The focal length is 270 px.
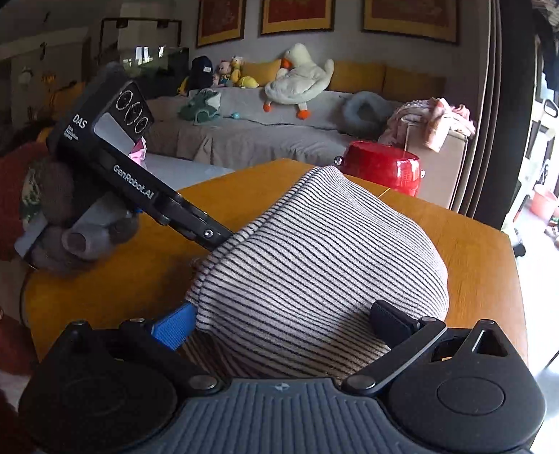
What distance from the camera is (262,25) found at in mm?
1897

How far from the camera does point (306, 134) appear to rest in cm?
140.6

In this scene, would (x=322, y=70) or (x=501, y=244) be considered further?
(x=322, y=70)

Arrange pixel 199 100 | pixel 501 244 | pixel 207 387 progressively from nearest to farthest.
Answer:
pixel 207 387, pixel 501 244, pixel 199 100

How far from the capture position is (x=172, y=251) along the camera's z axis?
286 millimetres

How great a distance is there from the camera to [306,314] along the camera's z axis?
13.4 centimetres

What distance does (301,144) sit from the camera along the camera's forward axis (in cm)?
124.5

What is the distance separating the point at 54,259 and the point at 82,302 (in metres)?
0.053

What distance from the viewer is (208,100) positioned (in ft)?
6.839

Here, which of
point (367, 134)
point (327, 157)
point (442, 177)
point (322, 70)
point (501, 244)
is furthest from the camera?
point (322, 70)

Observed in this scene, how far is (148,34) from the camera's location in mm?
2203

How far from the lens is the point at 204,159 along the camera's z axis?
1.573 meters

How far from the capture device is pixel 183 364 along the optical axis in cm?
6.1

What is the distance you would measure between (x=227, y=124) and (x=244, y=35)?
3.708 feet

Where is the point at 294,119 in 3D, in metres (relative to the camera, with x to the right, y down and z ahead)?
(0.108, -0.761, 1.795)

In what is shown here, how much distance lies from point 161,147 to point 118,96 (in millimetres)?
1915

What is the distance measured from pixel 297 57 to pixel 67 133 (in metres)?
2.081

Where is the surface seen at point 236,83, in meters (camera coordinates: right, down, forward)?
(-0.388, -1.299, 2.149)

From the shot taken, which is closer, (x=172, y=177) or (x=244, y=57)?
(x=172, y=177)

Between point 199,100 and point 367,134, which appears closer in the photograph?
point 367,134

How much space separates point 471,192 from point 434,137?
38.2 cm

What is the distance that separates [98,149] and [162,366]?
0.519ft

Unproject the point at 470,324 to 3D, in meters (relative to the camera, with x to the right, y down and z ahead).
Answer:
(0.187, 0.093, 0.201)
